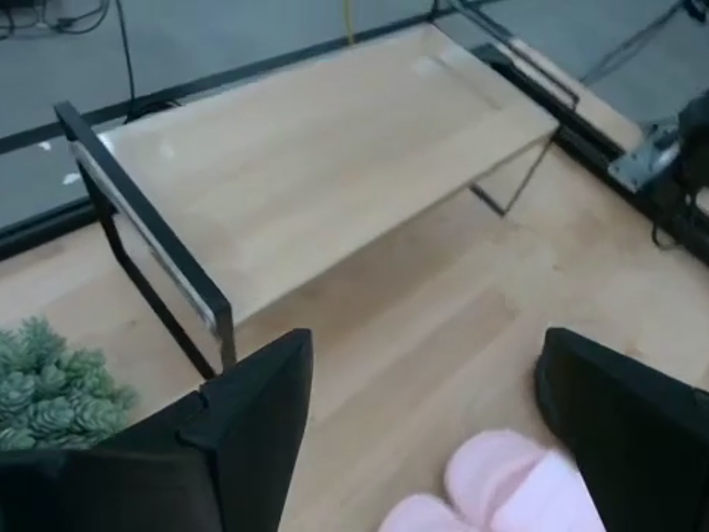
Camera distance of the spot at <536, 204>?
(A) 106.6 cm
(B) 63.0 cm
(B) 63.0 cm
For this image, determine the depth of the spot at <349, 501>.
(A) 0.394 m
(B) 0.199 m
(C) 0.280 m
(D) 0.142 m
(A) 0.394 m
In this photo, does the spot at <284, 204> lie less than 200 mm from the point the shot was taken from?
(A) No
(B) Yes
(A) No
